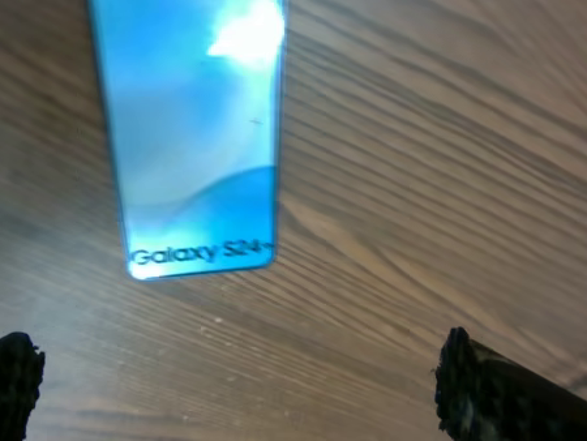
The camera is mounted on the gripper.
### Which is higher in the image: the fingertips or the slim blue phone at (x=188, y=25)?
The slim blue phone at (x=188, y=25) is higher in the image.

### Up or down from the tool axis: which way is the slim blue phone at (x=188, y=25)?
Shift up.

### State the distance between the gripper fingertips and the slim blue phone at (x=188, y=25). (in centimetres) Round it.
My estimate: 13 cm.

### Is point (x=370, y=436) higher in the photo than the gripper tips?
No.

